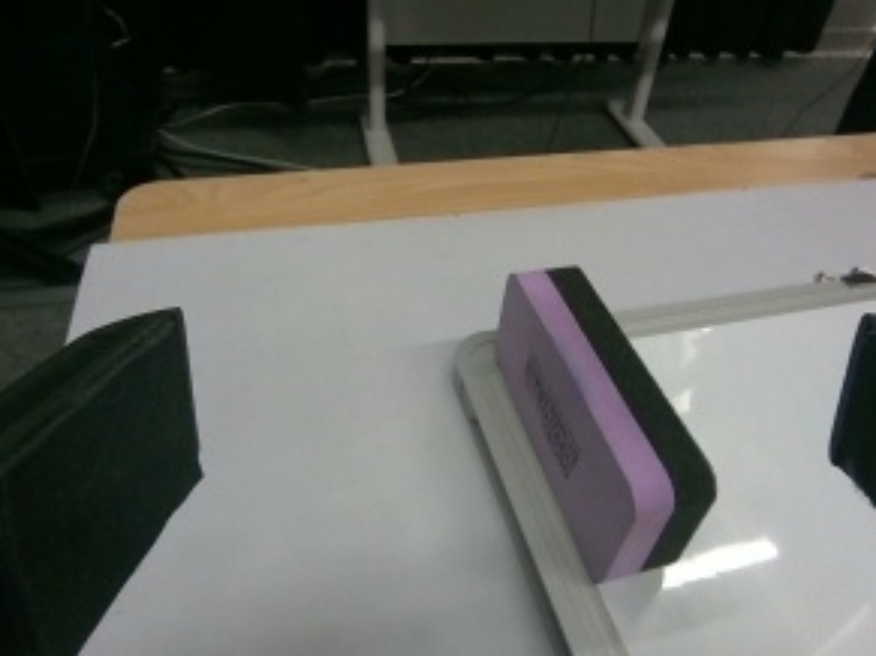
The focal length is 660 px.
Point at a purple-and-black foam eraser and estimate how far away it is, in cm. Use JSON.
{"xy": [627, 467], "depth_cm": 18.7}
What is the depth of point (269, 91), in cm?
171.8
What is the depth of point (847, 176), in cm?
49.2
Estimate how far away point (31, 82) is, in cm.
121.5
